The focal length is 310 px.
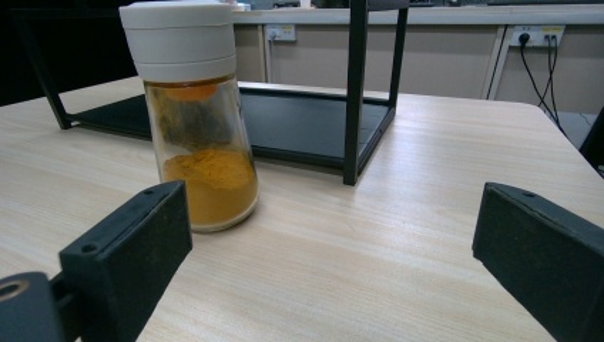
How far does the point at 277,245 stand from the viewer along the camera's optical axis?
0.183m

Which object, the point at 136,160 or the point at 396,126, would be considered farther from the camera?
the point at 396,126

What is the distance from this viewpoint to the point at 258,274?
16.4 centimetres

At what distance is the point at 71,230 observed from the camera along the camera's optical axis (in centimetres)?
20.2

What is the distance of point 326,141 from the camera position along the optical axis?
0.316 m

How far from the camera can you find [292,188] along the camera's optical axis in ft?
0.790

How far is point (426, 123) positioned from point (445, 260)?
24.9 cm

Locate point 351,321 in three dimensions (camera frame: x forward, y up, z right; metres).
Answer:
(0.140, -0.068, 0.022)

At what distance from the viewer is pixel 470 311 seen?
0.471 ft

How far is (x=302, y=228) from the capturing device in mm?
196

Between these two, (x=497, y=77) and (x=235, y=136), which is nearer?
(x=235, y=136)

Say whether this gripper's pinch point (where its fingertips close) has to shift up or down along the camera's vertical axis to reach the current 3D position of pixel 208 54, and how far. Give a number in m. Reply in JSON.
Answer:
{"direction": "up", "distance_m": 0.062}

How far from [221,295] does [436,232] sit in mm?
133

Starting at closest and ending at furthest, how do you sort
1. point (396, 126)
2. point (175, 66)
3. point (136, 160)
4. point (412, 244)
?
point (175, 66)
point (412, 244)
point (136, 160)
point (396, 126)

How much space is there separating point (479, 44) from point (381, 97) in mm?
1107

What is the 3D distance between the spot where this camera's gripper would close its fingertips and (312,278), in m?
0.070

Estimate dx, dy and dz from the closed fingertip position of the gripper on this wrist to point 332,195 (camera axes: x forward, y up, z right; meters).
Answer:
(0.119, -0.012, 0.014)

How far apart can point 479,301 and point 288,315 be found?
0.303 ft

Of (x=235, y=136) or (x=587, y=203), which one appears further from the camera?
(x=587, y=203)

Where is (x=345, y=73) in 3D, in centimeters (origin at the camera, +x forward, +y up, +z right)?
(158.3, 50.0, 22.4)

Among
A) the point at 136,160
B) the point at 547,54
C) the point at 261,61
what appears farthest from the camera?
the point at 261,61

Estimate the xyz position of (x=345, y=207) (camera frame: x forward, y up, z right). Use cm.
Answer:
(21.9, -2.5, 3.1)

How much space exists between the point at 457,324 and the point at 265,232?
0.112 metres

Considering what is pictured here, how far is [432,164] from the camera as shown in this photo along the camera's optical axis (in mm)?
282

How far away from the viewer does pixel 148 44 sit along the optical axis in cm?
13.8

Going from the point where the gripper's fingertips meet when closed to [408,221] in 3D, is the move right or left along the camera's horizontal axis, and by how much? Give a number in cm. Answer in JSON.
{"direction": "right", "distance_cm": 6.2}

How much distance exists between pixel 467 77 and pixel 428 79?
0.541ft
